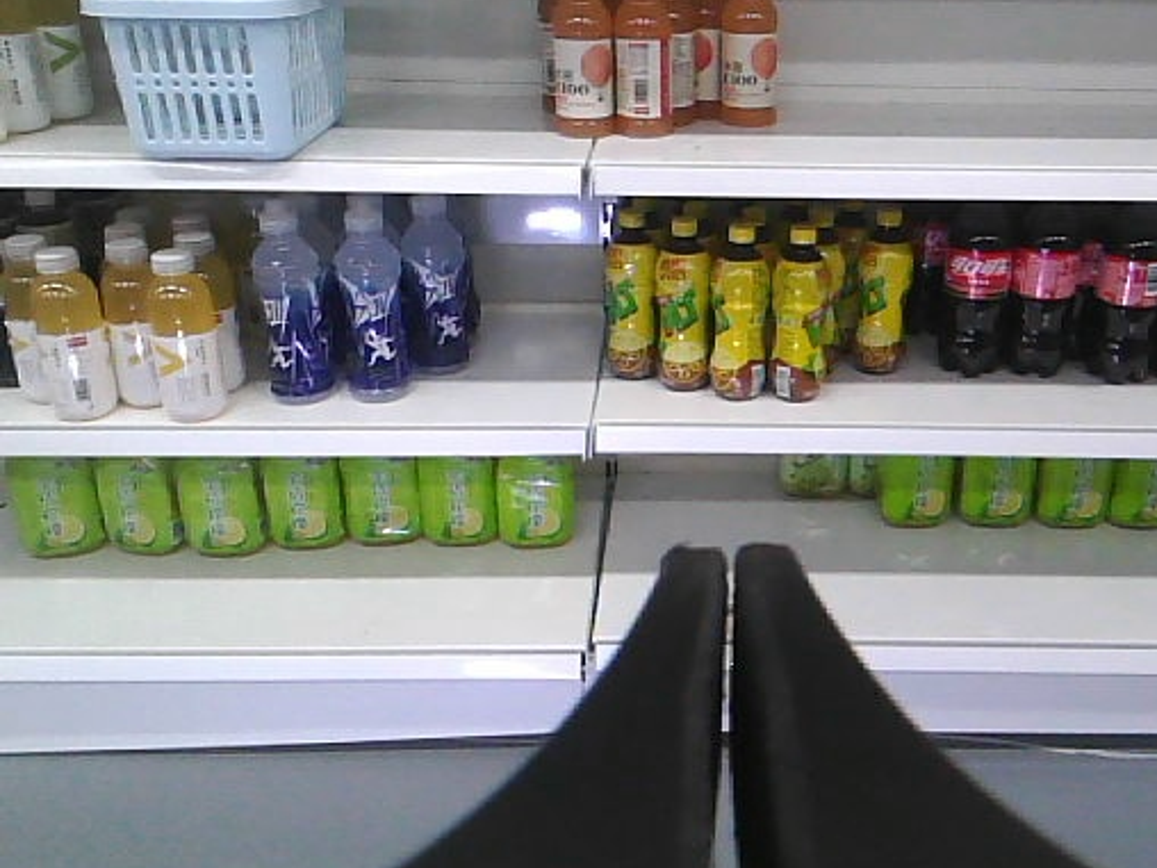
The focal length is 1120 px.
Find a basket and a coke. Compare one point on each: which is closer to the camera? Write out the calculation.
Basket: pixel (217, 42), depth ≈ 104.4 cm
Coke: pixel (1105, 292), depth ≈ 135.5 cm
Comparison: 104.4 < 135.5
Answer: basket
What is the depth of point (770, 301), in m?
1.310
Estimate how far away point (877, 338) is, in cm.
137.8
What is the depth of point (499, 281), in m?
1.573
